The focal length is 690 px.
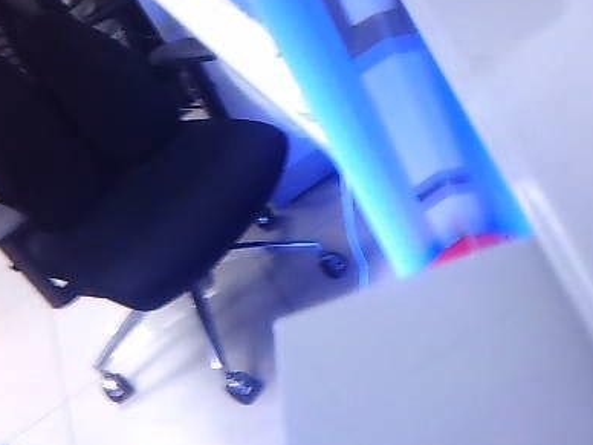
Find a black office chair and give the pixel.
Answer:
(126, 199)

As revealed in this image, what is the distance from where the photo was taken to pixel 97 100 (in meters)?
1.12

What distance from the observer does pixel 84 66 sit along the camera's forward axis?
1.11 metres

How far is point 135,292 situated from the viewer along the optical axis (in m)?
0.95

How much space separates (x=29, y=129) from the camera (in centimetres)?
105.7

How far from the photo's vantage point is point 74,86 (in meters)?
1.10

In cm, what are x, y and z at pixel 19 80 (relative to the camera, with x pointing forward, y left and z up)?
(104.3, 39.2, 20.4)

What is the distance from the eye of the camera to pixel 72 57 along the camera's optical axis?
1.10 m

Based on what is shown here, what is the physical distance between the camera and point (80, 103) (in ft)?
3.64

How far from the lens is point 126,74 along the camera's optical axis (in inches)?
45.46
